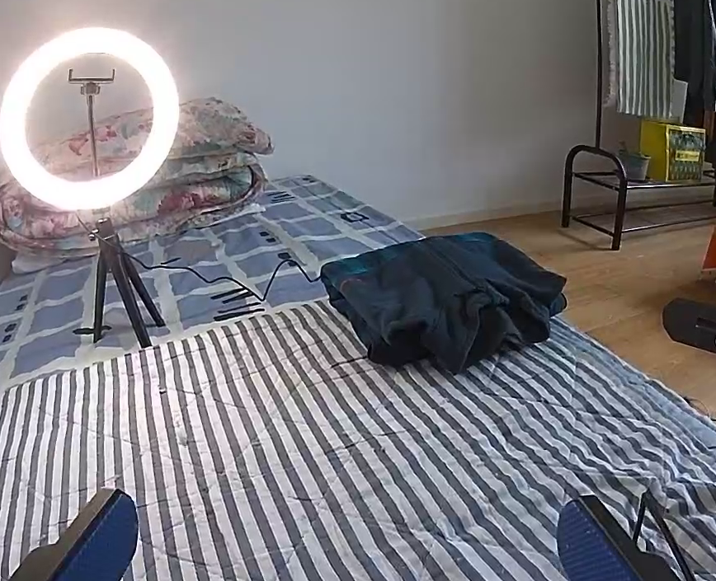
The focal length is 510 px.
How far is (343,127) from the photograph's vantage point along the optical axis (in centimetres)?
206.3

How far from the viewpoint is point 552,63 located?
2.284 m

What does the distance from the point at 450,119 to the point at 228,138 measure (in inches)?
50.17

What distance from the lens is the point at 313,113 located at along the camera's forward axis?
1997mm

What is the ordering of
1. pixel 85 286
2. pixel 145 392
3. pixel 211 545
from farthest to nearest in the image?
pixel 85 286, pixel 145 392, pixel 211 545

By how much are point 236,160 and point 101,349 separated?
2.464ft

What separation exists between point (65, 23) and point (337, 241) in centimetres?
142.7

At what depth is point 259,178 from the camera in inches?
56.16

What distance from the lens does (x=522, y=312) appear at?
2.247 feet

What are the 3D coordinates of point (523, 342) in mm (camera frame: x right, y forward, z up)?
(231, 684, -68)

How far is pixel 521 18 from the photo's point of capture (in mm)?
2143

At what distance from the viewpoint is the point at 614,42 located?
76.23 inches

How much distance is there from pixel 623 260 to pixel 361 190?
120.0cm

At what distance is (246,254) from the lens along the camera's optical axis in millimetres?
1118

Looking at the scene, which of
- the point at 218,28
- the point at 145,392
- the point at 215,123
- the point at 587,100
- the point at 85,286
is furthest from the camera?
the point at 587,100

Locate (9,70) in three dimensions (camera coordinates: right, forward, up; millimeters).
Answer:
(-1292, 1475, 889)

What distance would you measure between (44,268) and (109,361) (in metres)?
0.693

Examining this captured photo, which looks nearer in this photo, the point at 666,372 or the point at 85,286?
the point at 85,286

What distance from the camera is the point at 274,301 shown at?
878 millimetres

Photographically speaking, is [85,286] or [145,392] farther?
[85,286]

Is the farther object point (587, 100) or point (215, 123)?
point (587, 100)

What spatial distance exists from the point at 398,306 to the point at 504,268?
0.671 ft

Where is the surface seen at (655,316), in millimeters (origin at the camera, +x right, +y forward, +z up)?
(1061, 1600, -61)
